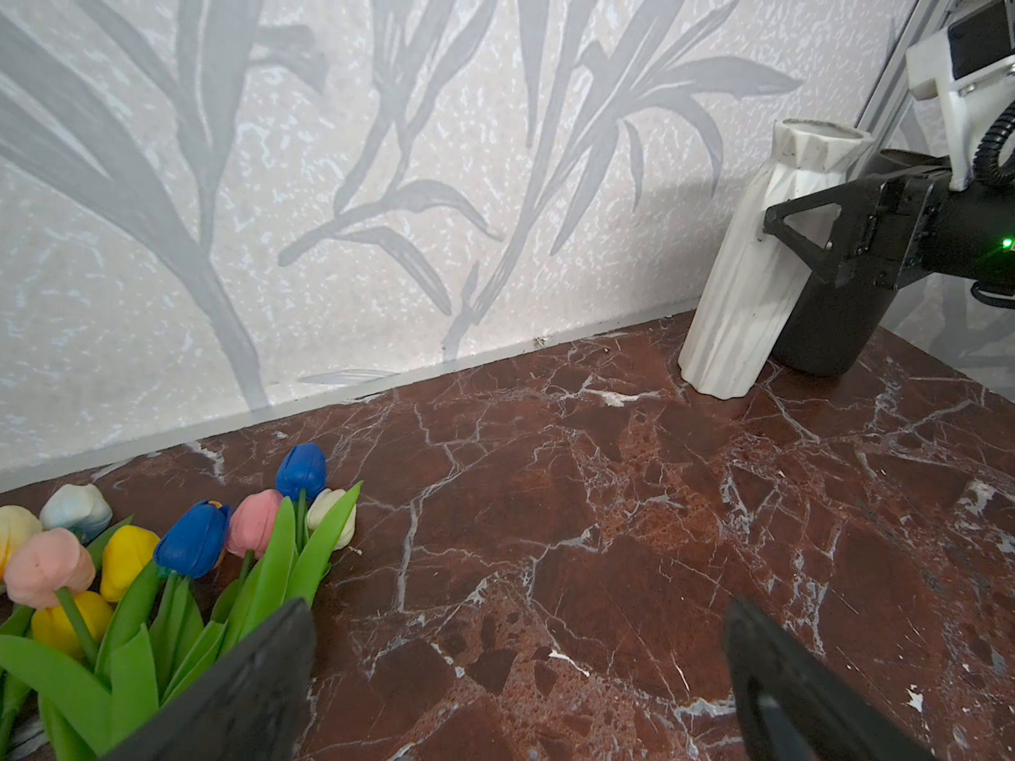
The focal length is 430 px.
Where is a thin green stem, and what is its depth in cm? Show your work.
Location: (65, 593)
Edge pixels: (61, 588), (96, 663)
Span in pixels = √((96 − 61)² + (663 − 588)²) = 83 px
Physical span ≈ 4.7 cm
Distance from the camera = focal length × physical span / span in pixels = 430 × 4.7 / 83 = 24.3 cm
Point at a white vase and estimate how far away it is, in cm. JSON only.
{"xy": [758, 276], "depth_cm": 38.5}
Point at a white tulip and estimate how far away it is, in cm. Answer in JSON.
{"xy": [77, 511], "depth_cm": 30.0}
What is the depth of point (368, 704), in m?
0.255
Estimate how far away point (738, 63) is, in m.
0.463
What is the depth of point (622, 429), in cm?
42.5
